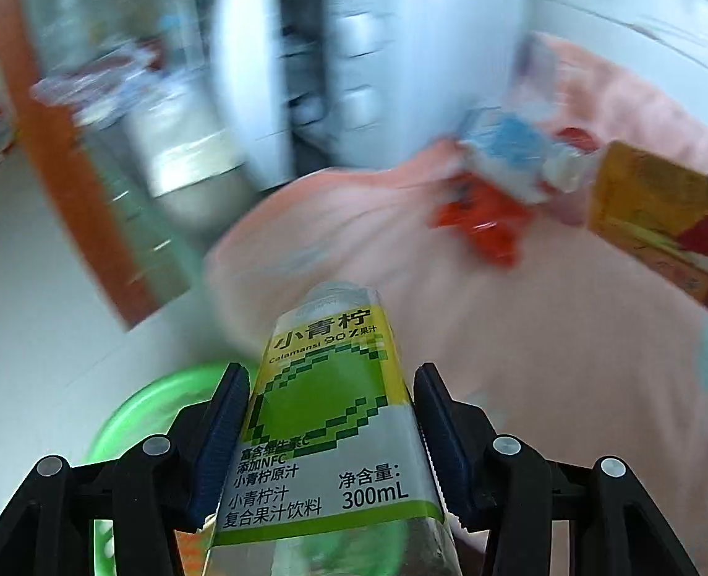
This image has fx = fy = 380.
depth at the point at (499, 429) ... 206 millimetres
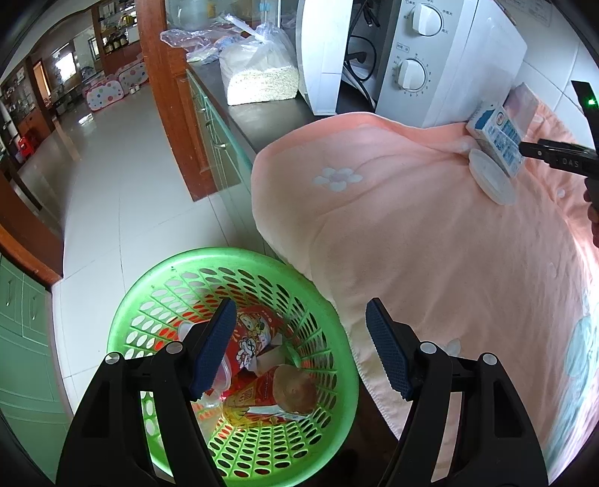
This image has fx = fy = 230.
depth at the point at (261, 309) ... 269 millimetres
